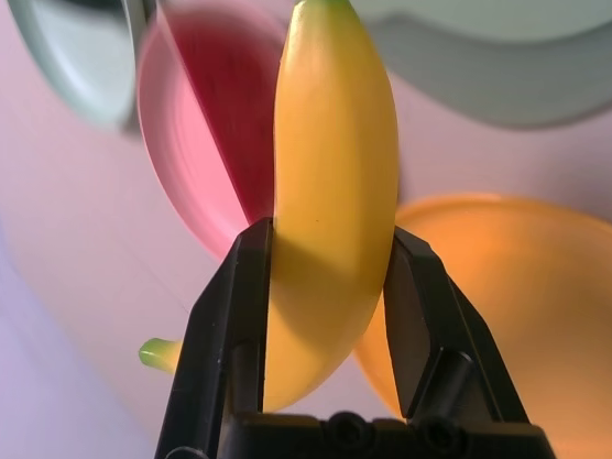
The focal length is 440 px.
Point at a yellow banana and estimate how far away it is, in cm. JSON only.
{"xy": [337, 170], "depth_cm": 10.3}
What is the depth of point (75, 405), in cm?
81.4
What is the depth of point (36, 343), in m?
0.853
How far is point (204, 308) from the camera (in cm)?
9.4
